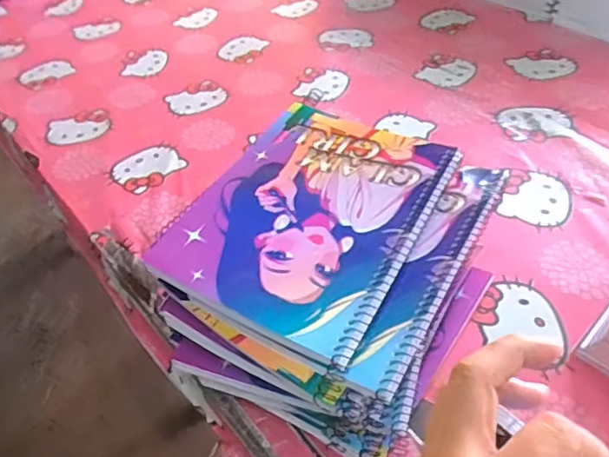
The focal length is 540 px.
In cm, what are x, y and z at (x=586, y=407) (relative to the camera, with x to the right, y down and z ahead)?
(19.7, 12.5, 37.8)

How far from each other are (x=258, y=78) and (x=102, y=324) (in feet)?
3.81

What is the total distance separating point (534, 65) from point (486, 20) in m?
0.15

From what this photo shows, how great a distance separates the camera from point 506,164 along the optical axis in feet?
1.89

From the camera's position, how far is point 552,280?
0.46 meters

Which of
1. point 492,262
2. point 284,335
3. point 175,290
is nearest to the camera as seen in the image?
point 284,335

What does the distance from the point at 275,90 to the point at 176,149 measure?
16.8cm

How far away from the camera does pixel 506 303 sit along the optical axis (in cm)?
44.8

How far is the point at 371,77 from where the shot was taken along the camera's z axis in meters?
0.73

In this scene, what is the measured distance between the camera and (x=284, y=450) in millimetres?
373

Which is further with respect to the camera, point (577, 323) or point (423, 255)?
point (577, 323)

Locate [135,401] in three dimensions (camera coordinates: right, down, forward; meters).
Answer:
(-0.555, 0.567, 1.779)

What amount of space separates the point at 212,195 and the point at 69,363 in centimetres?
139.6

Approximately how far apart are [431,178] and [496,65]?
41.0cm

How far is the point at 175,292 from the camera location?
0.36 meters

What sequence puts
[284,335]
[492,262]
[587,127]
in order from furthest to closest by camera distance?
[587,127] > [492,262] > [284,335]

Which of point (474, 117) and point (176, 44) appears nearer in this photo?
point (474, 117)

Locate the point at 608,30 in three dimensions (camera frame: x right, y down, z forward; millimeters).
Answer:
(418, -272, 743)

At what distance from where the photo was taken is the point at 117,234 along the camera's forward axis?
0.53 metres

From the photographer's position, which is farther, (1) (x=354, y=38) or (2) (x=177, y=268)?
(1) (x=354, y=38)

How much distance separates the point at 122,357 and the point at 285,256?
1491 mm

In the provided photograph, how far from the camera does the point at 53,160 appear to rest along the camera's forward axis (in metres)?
0.64

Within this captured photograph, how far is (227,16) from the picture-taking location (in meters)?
0.91
